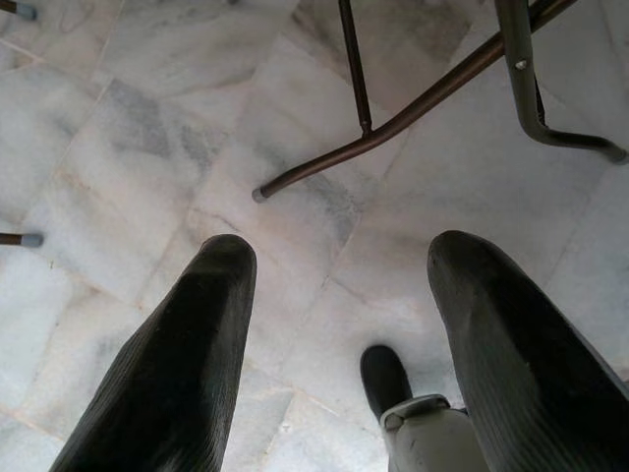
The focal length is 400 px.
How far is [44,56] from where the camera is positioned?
808mm

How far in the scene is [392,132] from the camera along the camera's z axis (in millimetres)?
533

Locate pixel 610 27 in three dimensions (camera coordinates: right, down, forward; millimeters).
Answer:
(531, -382, 731)

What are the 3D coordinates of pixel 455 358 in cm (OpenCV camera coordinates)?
(3.3, 2.9, 9.6)

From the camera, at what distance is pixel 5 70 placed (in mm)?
809

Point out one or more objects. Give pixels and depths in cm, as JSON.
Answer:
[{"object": "pale tiled floor", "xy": [119, 127], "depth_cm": 76.4}]

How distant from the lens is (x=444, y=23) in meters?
0.75

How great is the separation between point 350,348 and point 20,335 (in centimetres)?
58.7

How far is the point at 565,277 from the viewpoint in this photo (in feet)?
2.19

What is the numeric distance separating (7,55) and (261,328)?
76.6 cm

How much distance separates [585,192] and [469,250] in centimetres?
73.6

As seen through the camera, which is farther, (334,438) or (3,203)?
(3,203)

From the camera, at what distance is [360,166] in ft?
2.35

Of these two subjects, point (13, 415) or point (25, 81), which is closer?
point (13, 415)

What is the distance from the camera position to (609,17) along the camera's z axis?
0.73m

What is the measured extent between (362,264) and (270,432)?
314 millimetres

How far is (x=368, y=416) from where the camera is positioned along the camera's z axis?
2.126 feet
